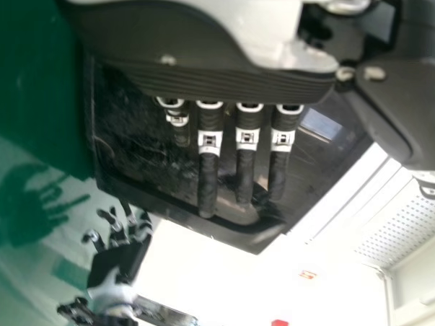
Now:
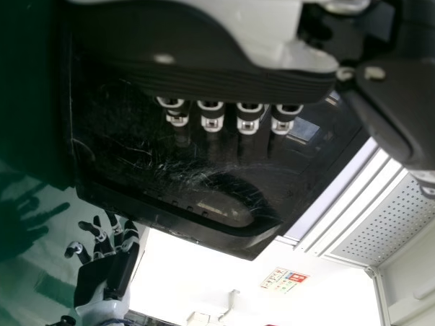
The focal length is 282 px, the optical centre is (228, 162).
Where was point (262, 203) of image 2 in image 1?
[268, 204]
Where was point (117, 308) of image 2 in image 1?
[127, 292]
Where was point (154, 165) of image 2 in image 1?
[168, 163]
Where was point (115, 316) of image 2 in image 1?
[125, 300]
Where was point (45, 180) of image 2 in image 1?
[68, 172]
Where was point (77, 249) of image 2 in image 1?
[93, 236]
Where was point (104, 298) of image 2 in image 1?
[115, 283]
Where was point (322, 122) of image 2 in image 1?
moved
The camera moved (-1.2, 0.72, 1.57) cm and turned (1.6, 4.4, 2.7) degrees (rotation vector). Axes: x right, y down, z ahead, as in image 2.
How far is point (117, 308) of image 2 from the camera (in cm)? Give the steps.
Match in image 1: (127, 292)
Lens distortion: too large to triangulate
Depth by eye: about 25.4 cm
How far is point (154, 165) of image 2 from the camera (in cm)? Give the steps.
Match in image 1: (168, 163)
Lens distortion: small
Corrected for the turn = (168, 163) rotated by (-1.6, -4.4, -2.7) degrees = (145, 174)
Parallax in x = 145 - 154 = -9 px, too small to triangulate
Depth by eye: about 24.4 cm
